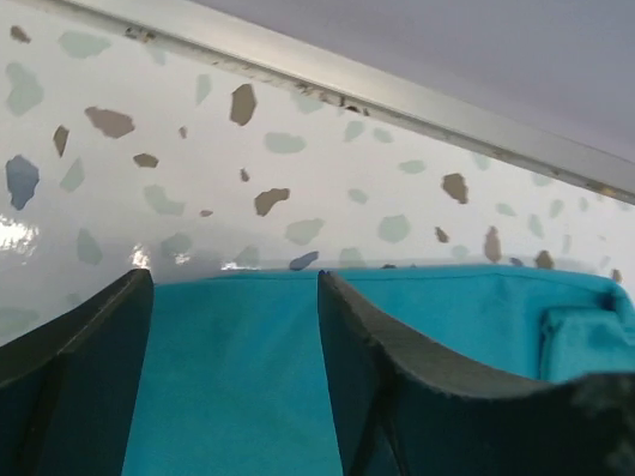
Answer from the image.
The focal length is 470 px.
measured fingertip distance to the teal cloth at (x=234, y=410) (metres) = 0.093
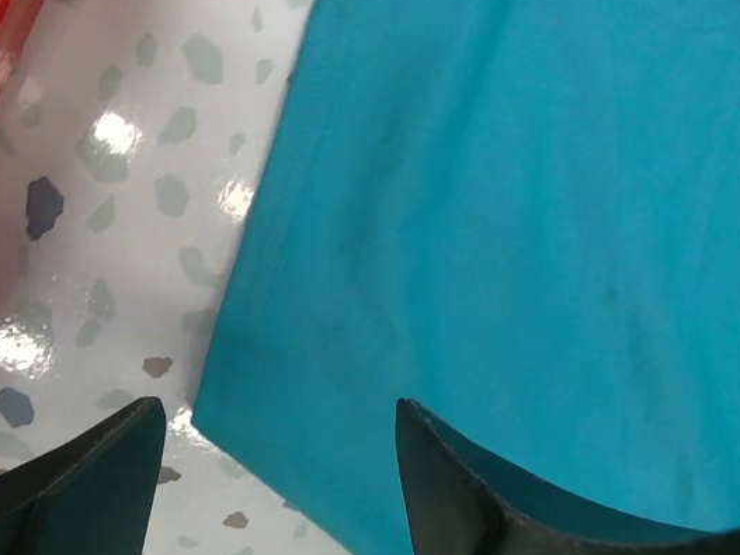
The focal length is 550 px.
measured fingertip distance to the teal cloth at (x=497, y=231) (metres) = 0.139
